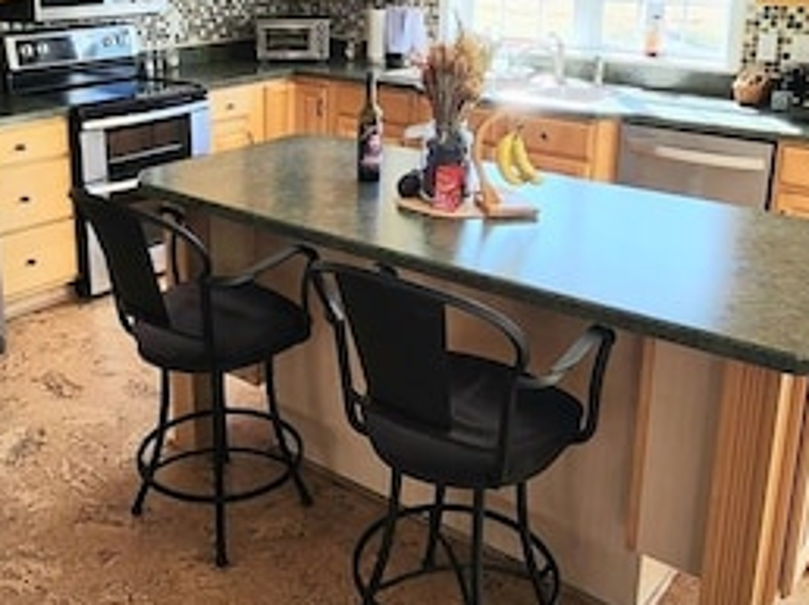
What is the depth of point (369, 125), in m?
2.633
